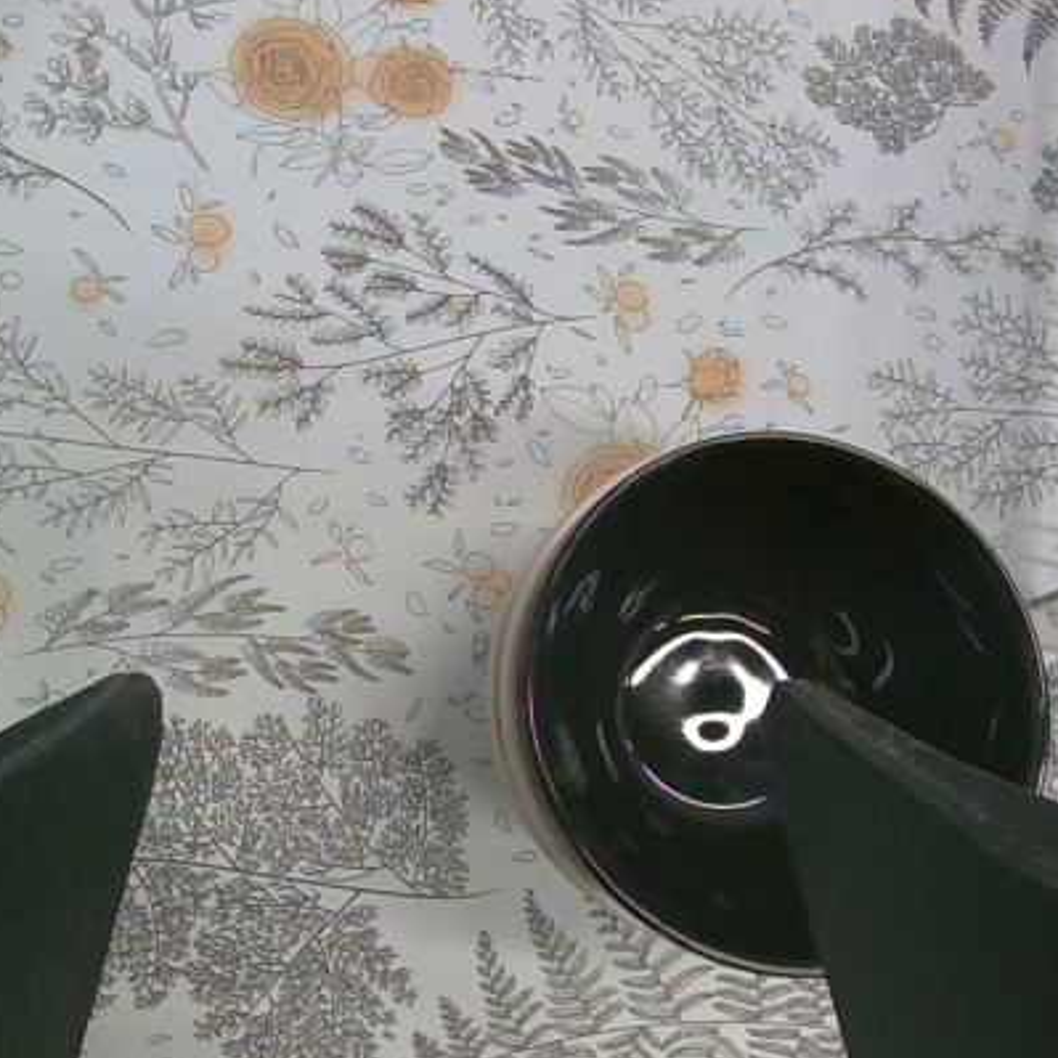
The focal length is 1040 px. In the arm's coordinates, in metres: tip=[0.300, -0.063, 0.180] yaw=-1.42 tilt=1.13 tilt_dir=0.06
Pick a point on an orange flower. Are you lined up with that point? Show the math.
Orange flower: at (287, 64)
Where the gripper would land if lowered vertically: (363, 774)
Error right in the picture ≈ -0.034 m
Error up in the picture ≈ 0.231 m
Picture right, in the arm's axes = (cos(yaw), sin(yaw)) = (cos(-1.42), sin(-1.42)) = (0.150, -0.989)
Picture up, in the arm's axes = (-sin(yaw), cos(yaw)) = (0.989, 0.150)
Move = error right × picture right + error up × picture up = -0.034 × (0.150, -0.989) + 0.231 × (0.989, 0.150) = (0.223, 0.068) m
New position = tip + move = (0.300, -0.063) + (0.223, 0.068) = (0.523, 0.005) m
Distance to move = √(0.223² + 0.068²) = 0.233 m
Lined up (within 0.02 m)? 0.233 ≥ 0.02, so no
